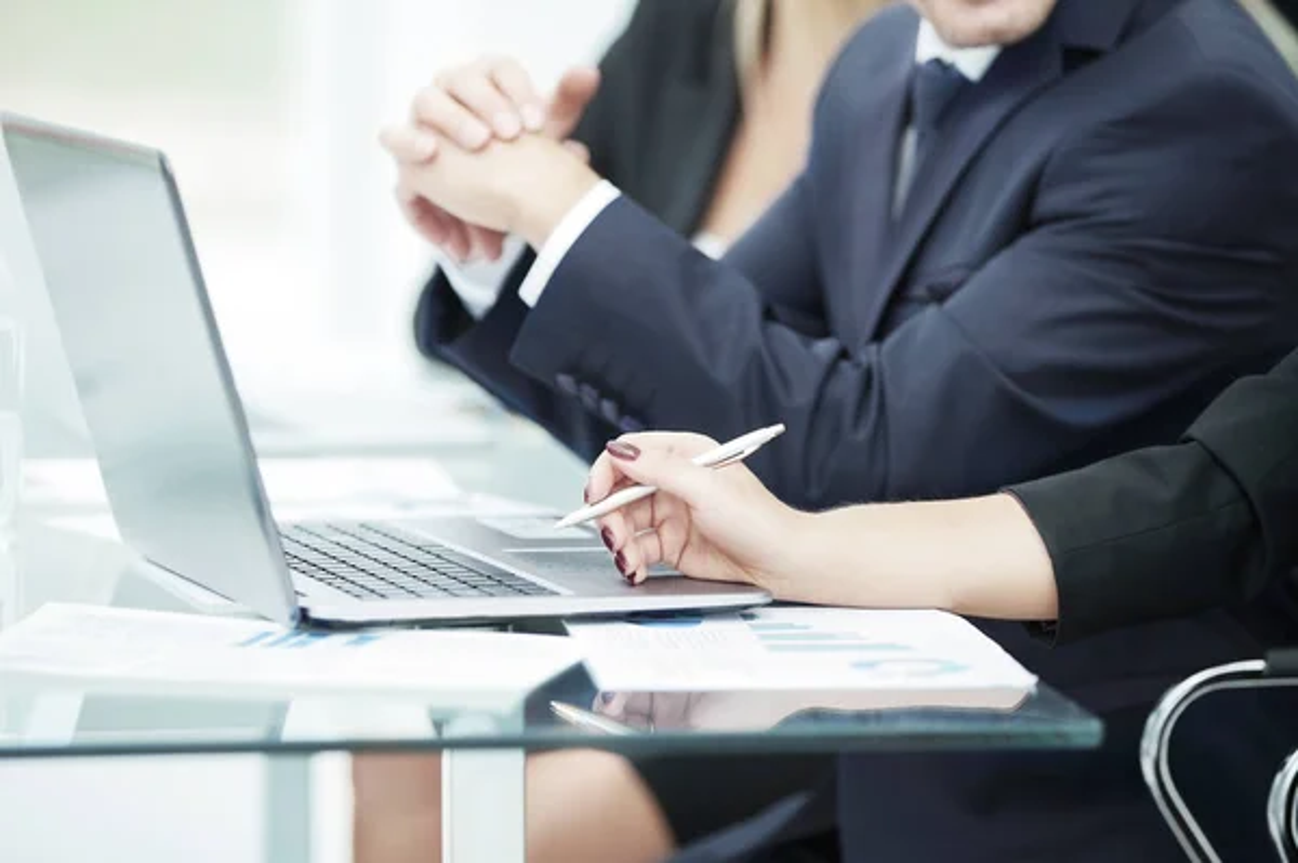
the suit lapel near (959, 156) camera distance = 6.4 ft
